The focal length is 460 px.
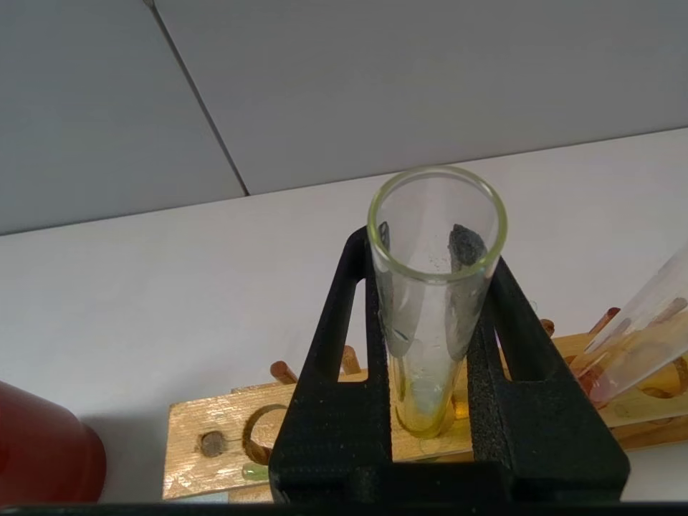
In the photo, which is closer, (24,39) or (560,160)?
(24,39)

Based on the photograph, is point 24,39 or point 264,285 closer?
point 24,39

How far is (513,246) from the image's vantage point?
1.042 feet

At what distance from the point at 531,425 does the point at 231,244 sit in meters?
0.311

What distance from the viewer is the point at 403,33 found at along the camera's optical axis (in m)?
0.263

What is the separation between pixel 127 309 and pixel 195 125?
5.53 inches

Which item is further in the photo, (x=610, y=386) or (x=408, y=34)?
(x=408, y=34)

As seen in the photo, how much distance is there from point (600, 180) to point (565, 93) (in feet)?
0.243

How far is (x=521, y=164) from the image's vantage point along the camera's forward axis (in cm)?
35.6

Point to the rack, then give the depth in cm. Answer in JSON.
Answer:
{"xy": [225, 437], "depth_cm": 18.6}

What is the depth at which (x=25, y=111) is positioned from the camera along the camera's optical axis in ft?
0.975

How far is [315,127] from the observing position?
1.055 feet

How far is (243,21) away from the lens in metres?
0.254

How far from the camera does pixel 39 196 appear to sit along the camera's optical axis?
1.193 ft

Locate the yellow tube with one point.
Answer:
[433, 287]

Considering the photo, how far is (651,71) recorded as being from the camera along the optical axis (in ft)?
0.970

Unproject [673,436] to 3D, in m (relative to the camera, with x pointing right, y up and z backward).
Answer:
(0.170, -0.092, -0.225)

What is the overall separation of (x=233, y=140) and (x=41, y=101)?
0.113 m

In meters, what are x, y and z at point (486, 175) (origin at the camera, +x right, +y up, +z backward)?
(0.112, 0.065, -0.354)
